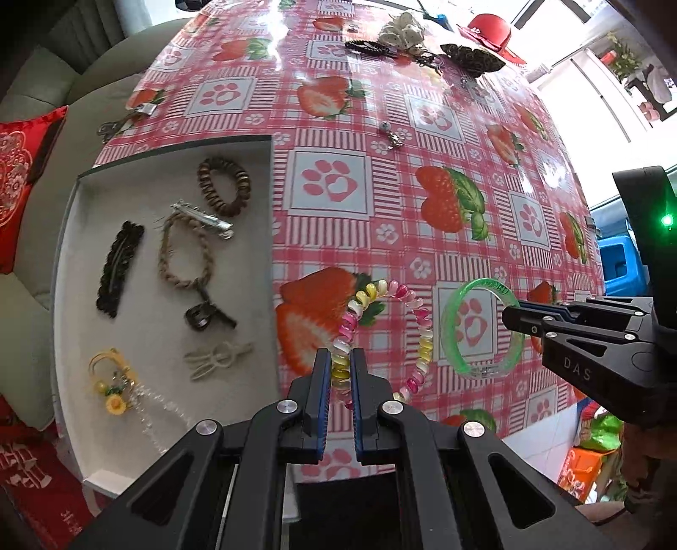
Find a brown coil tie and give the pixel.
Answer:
(224,186)

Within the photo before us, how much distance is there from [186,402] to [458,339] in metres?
0.234

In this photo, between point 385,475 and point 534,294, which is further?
point 534,294

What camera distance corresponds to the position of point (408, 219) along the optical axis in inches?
8.84

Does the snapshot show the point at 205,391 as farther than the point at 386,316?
No

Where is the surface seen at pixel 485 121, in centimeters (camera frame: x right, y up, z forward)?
(21.4, 24.7, 28.4)

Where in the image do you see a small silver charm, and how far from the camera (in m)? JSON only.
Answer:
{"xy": [391, 135], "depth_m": 0.237}

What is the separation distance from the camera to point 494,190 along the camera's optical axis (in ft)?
0.843

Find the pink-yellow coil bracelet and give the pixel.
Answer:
(422, 321)

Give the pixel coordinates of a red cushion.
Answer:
(20, 169)

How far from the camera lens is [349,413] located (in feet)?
0.619

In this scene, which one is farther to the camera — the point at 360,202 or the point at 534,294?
the point at 534,294

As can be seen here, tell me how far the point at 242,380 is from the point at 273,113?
0.253 m

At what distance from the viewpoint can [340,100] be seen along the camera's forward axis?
0.237 meters

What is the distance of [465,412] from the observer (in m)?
0.205

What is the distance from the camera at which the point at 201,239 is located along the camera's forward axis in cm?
17.7

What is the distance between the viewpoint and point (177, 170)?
0.597ft

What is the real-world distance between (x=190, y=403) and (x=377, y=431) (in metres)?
0.160

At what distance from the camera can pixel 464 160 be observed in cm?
25.4

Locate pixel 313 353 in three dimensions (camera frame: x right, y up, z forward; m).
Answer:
(-0.021, -0.049, 0.191)

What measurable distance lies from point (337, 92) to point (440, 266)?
0.749 feet
